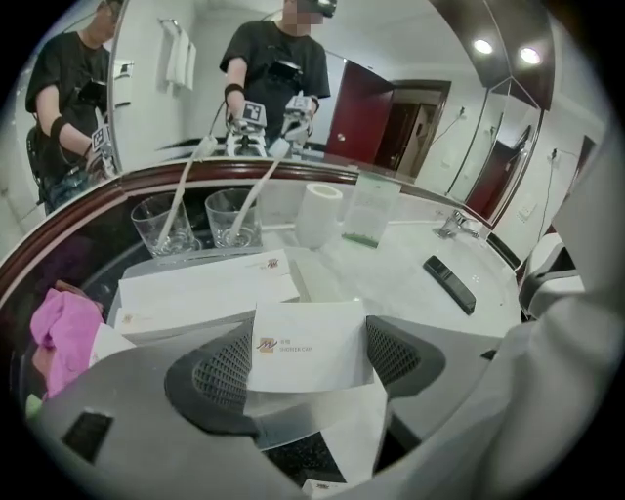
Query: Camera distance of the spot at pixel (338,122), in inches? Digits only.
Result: 50.6
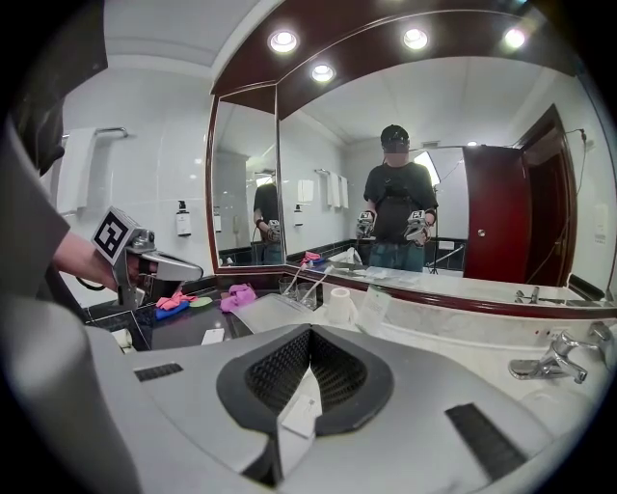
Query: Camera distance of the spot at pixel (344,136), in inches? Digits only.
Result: 58.1
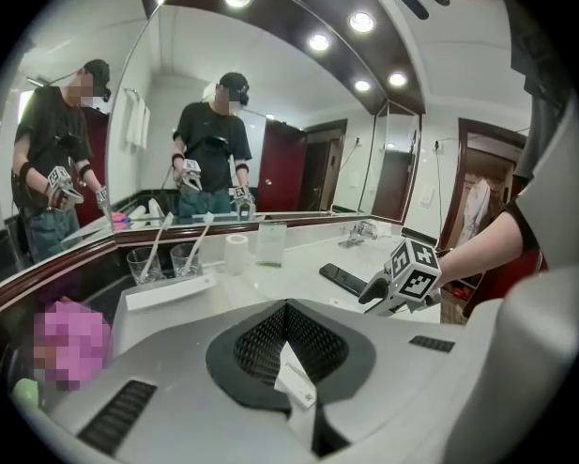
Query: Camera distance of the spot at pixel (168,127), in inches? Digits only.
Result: 37.7
